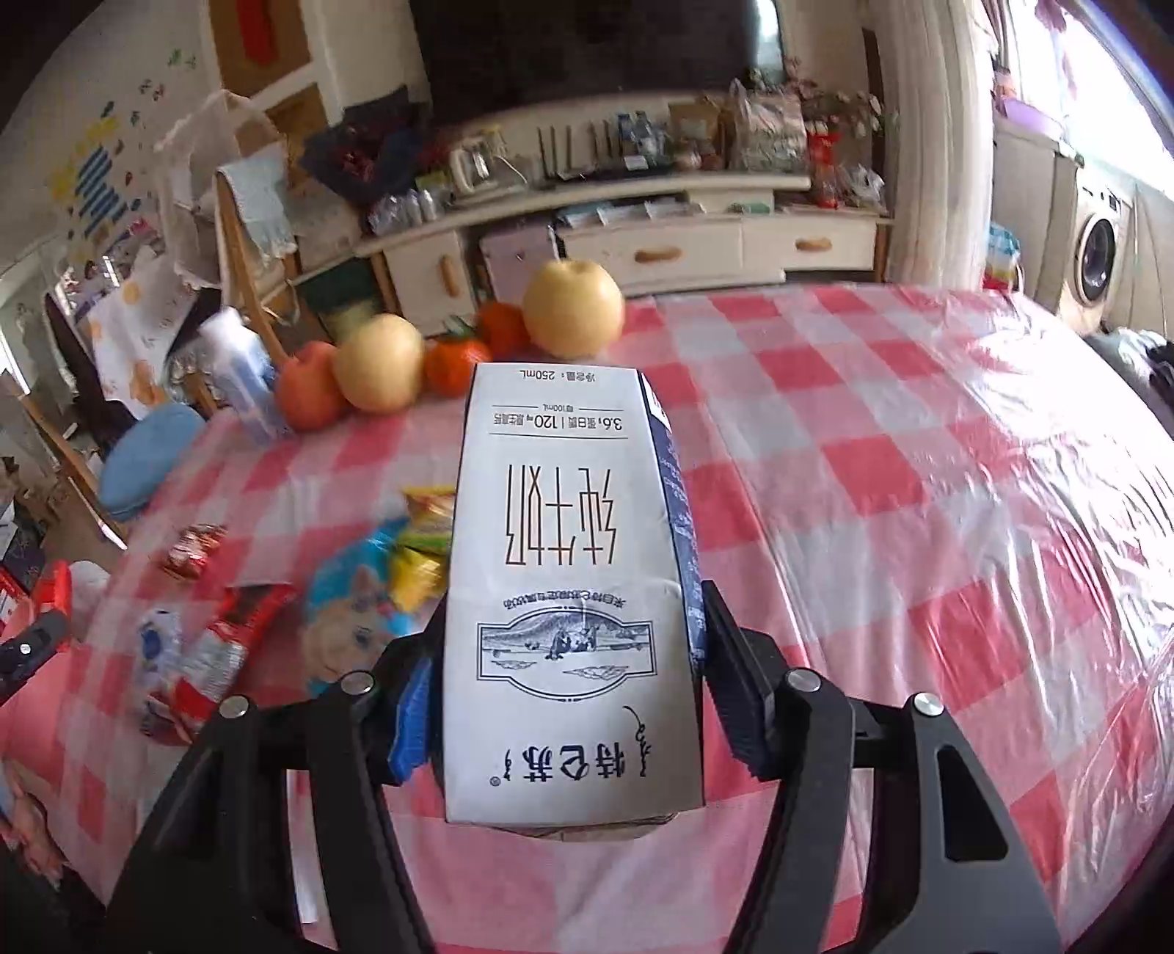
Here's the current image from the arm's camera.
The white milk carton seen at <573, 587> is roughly 5.6 cm across.
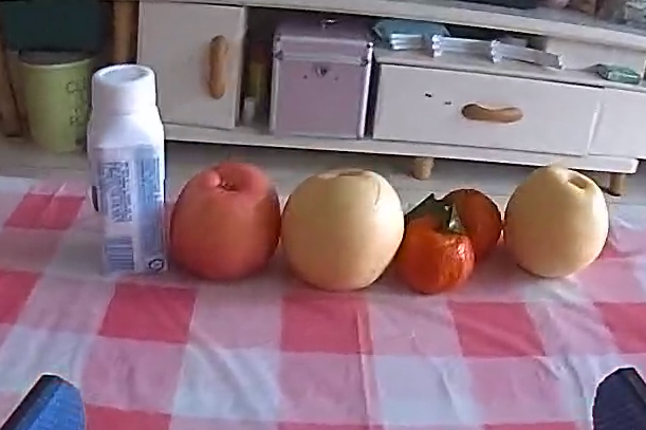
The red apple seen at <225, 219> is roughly 7.4 cm across.
